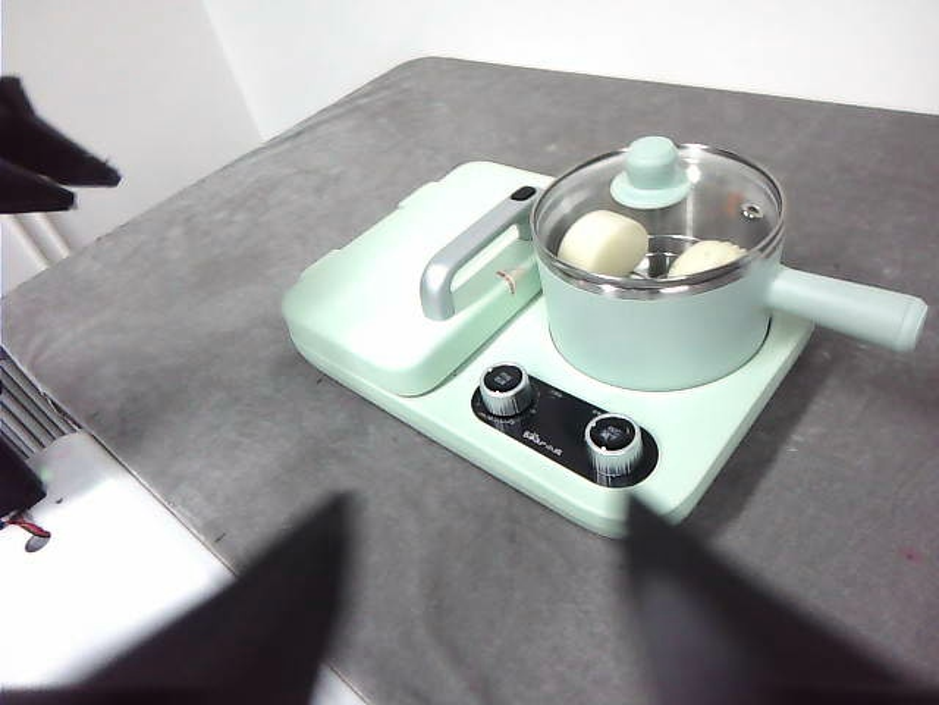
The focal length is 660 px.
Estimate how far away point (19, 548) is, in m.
0.51
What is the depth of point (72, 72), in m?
1.30
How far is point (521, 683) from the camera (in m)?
0.37
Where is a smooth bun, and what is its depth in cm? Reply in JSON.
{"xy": [602, 240], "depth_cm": 44.7}
